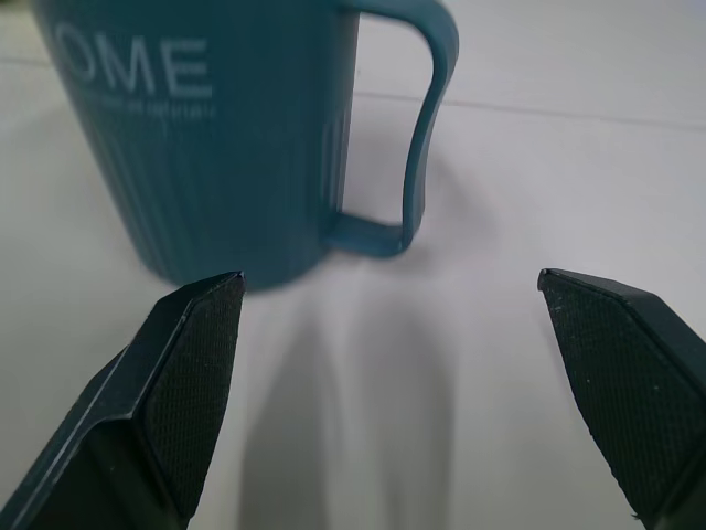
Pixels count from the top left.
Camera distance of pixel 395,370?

4.9 inches, roughly.

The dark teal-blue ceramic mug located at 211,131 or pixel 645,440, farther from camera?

the dark teal-blue ceramic mug located at 211,131

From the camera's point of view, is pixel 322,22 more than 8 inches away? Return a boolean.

False

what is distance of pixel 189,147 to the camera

Somewhere near 3.9 inches.

